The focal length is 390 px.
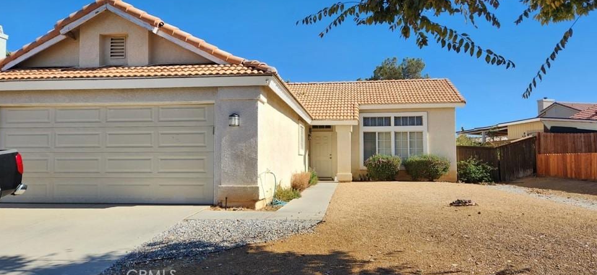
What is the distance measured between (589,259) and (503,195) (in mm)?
6995

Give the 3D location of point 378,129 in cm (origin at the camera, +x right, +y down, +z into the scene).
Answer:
(350, -35, 1692)

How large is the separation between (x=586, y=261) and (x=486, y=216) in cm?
283

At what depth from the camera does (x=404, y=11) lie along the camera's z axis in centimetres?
383

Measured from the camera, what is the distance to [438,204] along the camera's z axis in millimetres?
9009

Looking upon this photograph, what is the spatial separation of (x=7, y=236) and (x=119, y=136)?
3.19 meters

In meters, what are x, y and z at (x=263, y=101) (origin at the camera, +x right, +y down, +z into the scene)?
(-0.76, -0.78, 8.46)

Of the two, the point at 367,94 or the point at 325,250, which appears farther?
the point at 367,94

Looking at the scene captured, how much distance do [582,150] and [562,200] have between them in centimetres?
851

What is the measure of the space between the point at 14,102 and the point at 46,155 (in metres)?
1.37

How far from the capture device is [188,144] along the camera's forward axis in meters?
8.49

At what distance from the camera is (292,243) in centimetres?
543

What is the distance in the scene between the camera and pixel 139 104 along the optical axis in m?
8.59

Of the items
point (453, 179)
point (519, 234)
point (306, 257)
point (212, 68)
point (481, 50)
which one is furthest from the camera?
point (453, 179)

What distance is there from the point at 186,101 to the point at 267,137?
1967mm

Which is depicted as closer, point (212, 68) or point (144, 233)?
point (144, 233)

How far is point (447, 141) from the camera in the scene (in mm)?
16310

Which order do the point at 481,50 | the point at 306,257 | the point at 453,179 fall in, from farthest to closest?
the point at 453,179, the point at 306,257, the point at 481,50

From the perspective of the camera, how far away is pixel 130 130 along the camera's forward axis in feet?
28.4

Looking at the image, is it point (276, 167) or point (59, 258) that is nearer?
point (59, 258)

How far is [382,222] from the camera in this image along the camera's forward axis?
6.86 m

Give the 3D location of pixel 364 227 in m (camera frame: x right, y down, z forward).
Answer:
(1.11, 1.50, 6.52)

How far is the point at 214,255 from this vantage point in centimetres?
492
